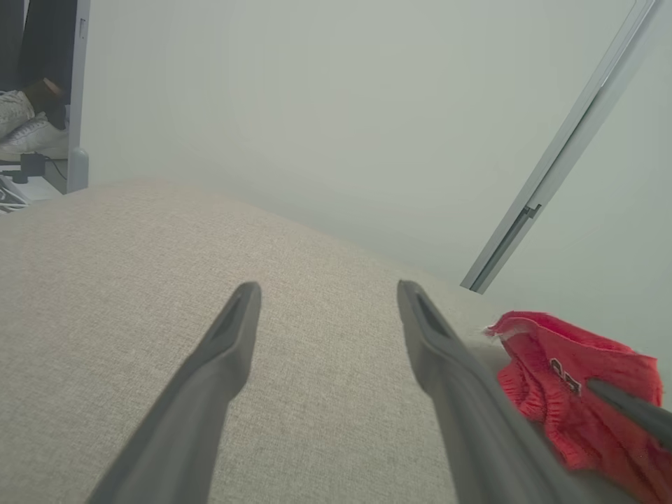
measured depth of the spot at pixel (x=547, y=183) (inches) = 30
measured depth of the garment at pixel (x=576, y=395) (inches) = 11
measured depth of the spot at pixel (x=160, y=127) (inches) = 30
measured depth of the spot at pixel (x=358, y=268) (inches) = 18
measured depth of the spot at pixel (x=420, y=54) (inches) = 27
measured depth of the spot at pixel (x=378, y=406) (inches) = 10
